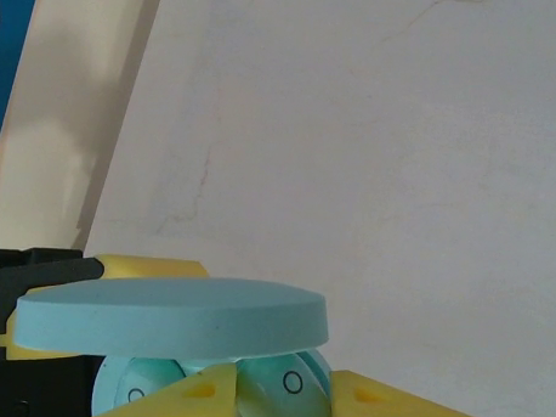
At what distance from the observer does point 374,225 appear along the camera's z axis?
1.294 ft

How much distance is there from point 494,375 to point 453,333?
0.124ft

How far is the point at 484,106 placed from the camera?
0.351 m

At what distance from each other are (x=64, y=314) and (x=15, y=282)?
0.222 feet

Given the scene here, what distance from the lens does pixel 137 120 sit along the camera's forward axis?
2.097 feet

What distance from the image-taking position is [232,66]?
0.535 metres

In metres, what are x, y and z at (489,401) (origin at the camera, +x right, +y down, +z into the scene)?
(0.145, 0.132, 0.318)

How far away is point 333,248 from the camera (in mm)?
416

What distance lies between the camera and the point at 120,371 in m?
0.107

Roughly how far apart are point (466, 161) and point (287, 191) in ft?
0.558

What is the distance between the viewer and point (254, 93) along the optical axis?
507 mm

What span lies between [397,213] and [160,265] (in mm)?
285

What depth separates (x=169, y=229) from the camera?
0.565m

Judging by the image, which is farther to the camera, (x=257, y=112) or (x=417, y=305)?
(x=257, y=112)

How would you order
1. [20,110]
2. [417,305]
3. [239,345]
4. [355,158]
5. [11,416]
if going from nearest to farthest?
[239,345] < [11,416] < [417,305] < [355,158] < [20,110]

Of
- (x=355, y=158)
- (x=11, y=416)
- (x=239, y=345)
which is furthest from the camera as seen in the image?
(x=355, y=158)

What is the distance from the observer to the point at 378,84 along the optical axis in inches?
16.21

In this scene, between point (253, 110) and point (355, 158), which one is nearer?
point (355, 158)

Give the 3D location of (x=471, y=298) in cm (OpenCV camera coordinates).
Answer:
(13.9, 6.4, 33.7)

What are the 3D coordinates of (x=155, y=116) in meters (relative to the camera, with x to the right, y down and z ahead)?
(-0.156, -0.118, 0.614)

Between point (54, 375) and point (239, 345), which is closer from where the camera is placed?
point (239, 345)

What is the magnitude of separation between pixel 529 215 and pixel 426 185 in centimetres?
7.8

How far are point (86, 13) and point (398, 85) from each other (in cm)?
46.2
